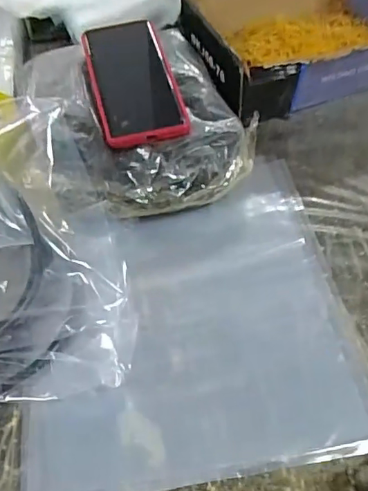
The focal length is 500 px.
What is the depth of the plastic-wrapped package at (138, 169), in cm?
51.1
